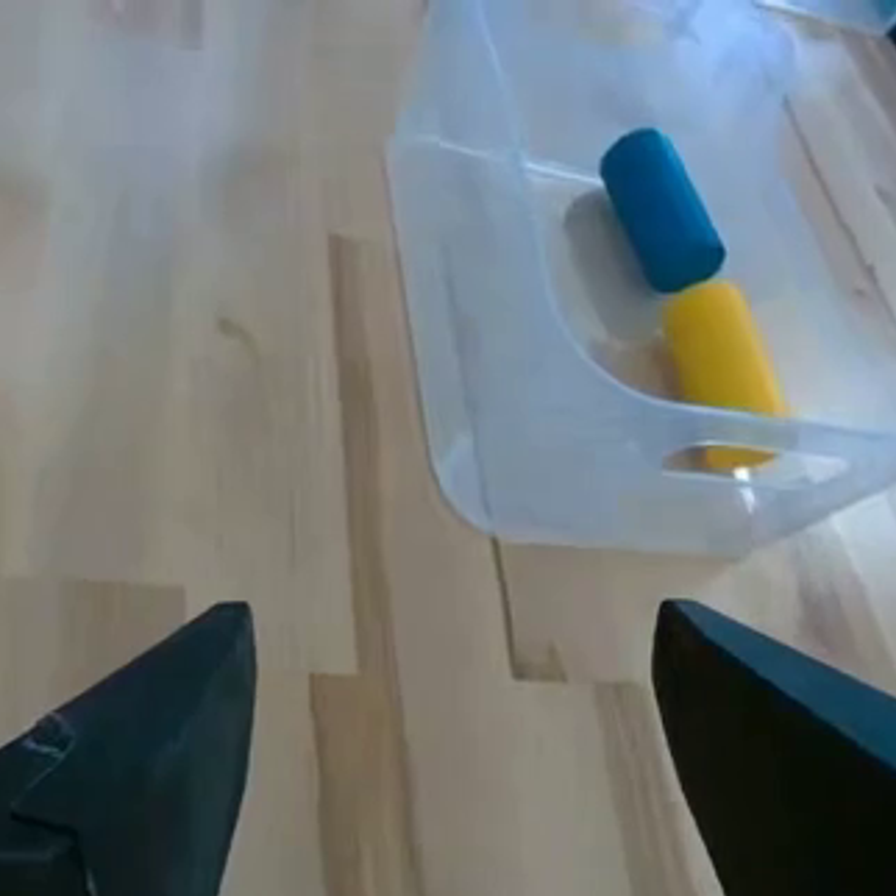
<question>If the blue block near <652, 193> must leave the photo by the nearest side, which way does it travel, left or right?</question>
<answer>Right.</answer>
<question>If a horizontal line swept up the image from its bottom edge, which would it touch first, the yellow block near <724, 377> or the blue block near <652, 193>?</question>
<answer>The yellow block.</answer>
